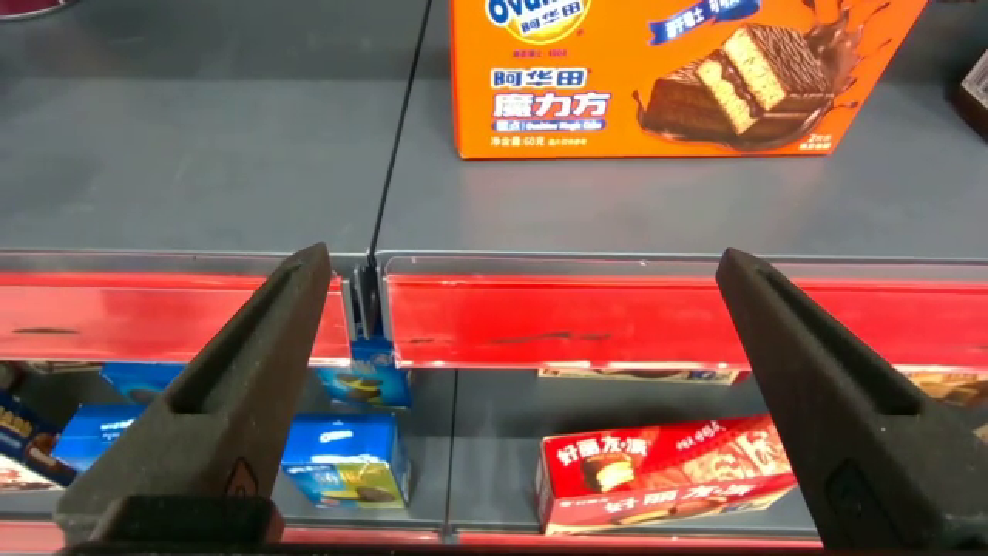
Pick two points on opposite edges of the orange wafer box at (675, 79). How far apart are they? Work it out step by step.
Real size ≈ 17.6 cm
Edges: (453, 79), (877, 79)
Size in the image = 877 - 453 = 424 px
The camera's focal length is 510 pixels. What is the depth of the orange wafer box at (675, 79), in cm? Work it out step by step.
Distance from the camera = focal length × real size / size in the image = 510 × 17.6 / 424 = 21.2 cm
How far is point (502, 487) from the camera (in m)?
0.51
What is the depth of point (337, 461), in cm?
41.6
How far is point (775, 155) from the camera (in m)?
0.24
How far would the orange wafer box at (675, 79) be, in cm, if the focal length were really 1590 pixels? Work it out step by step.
Distance from the camera = focal length × real size / size in the image = 1590 × 17.6 / 424 = 66.0 cm
